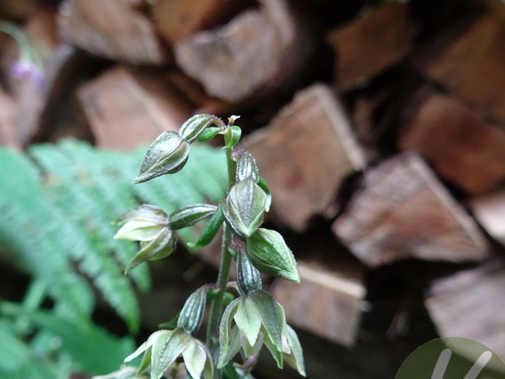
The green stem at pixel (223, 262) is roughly 0.1 inches across.
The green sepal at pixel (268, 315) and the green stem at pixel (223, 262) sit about 0.8 inches from each other.
